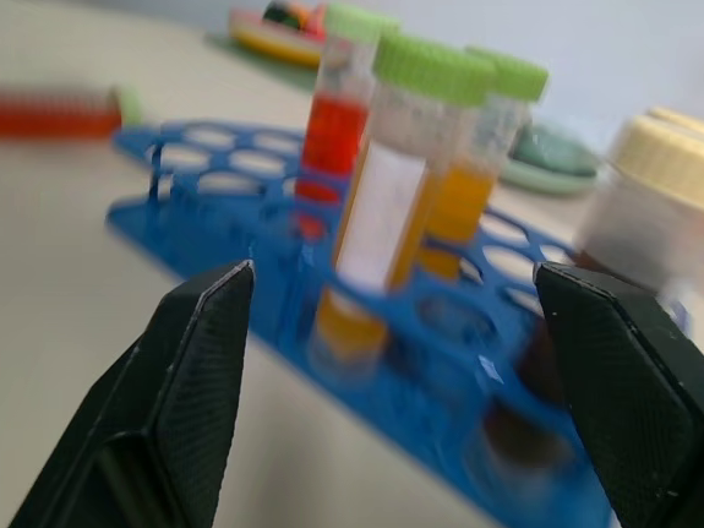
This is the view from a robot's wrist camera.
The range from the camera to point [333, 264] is 17.6 cm.
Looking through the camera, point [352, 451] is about 16.4 cm away.
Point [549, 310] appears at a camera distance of 9.5 cm.
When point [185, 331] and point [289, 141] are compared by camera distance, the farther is point [289, 141].
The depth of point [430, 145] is 14.5 cm.
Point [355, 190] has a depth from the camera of 15.9 cm.
